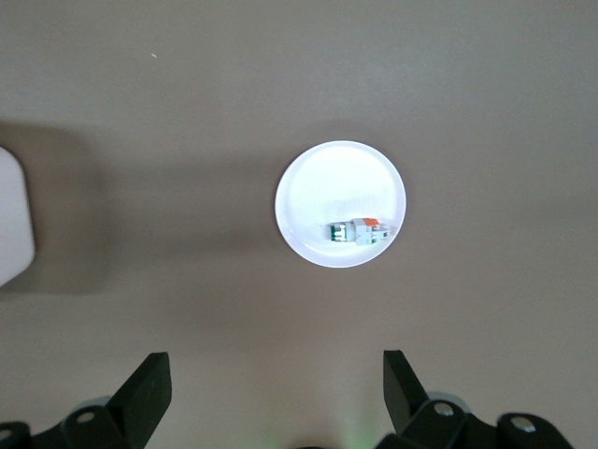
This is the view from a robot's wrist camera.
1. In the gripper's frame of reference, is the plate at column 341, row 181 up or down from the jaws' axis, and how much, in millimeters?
81 millimeters up
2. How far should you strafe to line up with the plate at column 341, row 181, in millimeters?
71 millimeters to the right
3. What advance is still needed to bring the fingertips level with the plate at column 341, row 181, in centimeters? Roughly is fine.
Around 36 centimeters
